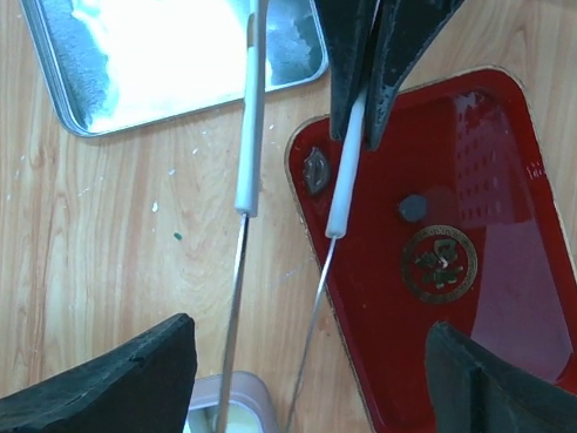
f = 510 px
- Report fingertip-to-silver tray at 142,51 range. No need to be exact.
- 27cm
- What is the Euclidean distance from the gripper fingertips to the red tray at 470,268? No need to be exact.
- 23cm
